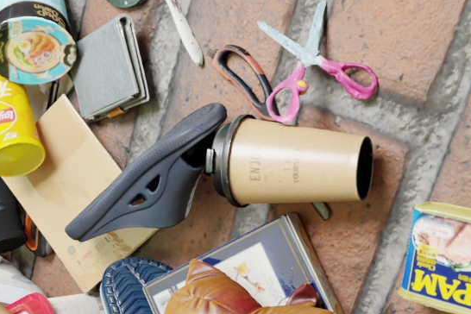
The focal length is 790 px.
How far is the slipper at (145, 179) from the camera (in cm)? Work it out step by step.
Edge pixels: (78, 241), (219, 102)
True size across the line of sight ≈ 21.7 cm
Apparent size = √((219 − 78)² + (241 − 102)²) = 198 px
Distance = focal length × true size / apparent size = 790 × 21.7 / 198 = 86.6 cm
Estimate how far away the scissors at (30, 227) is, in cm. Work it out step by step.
Edge pixels: (43, 97), (44, 257)
True size across the line of sight ≈ 21.1 cm
Apparent size = √((44 − 43)² + (257 − 97)²) = 160 px
Distance = focal length × true size / apparent size = 790 × 21.1 / 160 = 104.2 cm
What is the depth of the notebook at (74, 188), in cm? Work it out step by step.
Edge pixels: (40, 115), (136, 250)
True size across the line of sight ≈ 20.8 cm
Apparent size = √((136 − 40)² + (250 − 115)²) = 166 px
Distance = focal length × true size / apparent size = 790 × 20.8 / 166 = 99.0 cm
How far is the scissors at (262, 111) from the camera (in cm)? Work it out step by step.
Edge pixels: (211, 50), (329, 218)
True size across the line of sight ≈ 21.4 cm
Apparent size = √((329 − 211)² + (218 − 50)²) = 205 px
Distance = focal length × true size / apparent size = 790 × 21.4 / 205 = 82.5 cm
